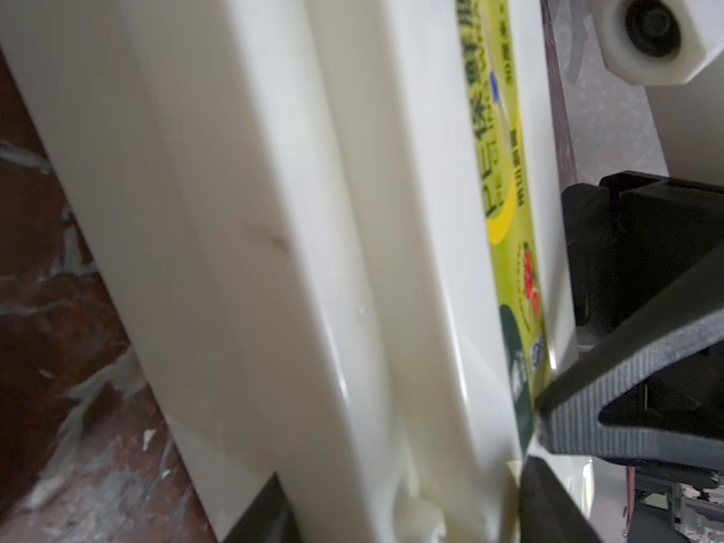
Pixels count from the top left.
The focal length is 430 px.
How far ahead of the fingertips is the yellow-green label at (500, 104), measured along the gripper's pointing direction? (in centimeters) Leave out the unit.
2.7
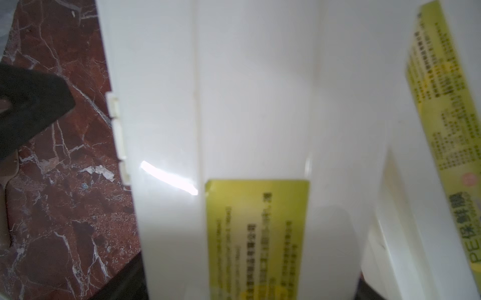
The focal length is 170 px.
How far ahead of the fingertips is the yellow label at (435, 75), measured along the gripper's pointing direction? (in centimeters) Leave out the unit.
5.2
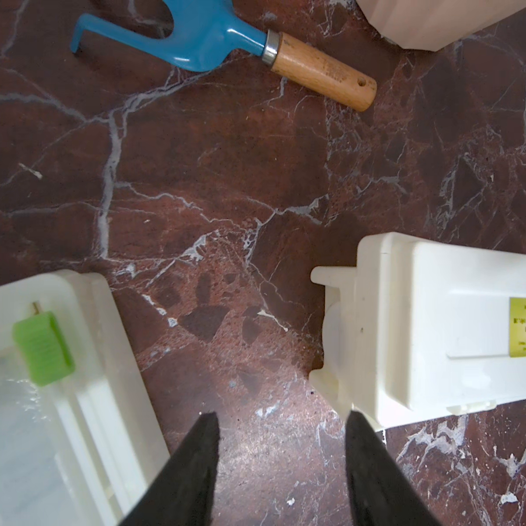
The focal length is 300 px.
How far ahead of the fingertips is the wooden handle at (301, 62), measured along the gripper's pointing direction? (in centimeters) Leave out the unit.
17.0
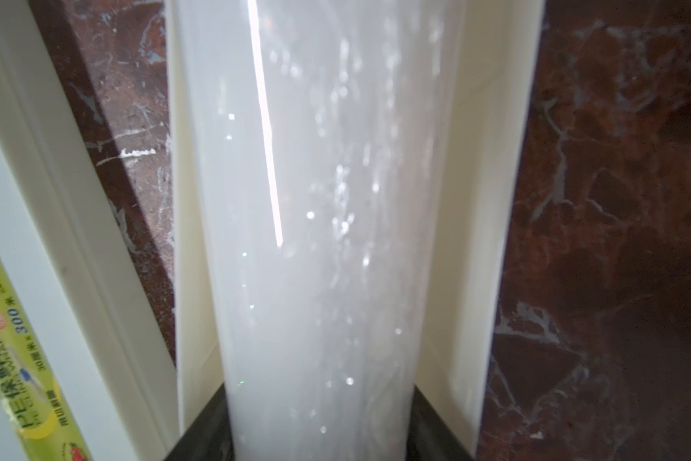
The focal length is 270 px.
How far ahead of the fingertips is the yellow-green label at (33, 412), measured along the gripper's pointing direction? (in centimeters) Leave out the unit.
1.1
